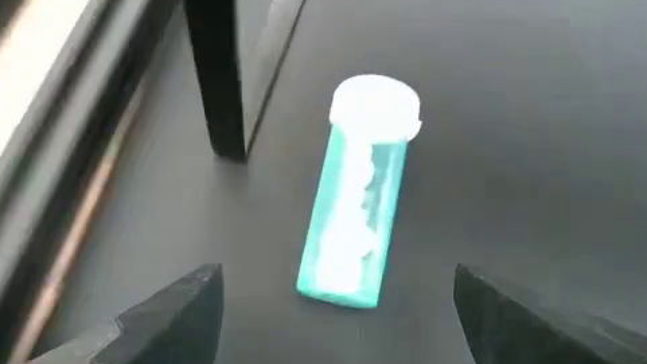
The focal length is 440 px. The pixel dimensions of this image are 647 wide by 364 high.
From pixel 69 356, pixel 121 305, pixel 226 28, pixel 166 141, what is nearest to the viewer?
pixel 69 356

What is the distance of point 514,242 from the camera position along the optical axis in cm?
13.9

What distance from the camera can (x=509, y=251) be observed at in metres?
0.138

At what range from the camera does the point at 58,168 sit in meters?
0.112

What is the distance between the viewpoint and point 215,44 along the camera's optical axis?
0.313ft

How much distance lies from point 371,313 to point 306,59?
86 mm

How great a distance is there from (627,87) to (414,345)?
0.418ft

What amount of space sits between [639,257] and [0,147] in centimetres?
19.1

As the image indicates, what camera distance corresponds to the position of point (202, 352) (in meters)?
0.090

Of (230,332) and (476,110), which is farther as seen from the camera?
(476,110)

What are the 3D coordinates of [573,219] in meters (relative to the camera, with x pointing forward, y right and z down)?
(0.146, 0.081, 0.012)

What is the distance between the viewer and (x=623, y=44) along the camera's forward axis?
17.7 cm

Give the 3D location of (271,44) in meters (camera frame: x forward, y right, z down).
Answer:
(0.151, -0.018, -0.047)

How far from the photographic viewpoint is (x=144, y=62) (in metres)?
0.136

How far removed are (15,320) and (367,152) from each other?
0.103 m

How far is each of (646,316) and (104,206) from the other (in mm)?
167

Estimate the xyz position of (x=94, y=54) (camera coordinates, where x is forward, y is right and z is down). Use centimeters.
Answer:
(12.2, -6.6, -3.7)

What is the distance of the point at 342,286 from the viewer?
0.116 m

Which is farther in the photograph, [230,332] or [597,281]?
[597,281]

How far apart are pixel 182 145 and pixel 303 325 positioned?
6.5 centimetres

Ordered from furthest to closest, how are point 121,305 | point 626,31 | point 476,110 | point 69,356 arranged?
1. point 626,31
2. point 476,110
3. point 121,305
4. point 69,356

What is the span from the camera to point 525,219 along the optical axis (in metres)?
0.143

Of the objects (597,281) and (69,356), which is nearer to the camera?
(69,356)
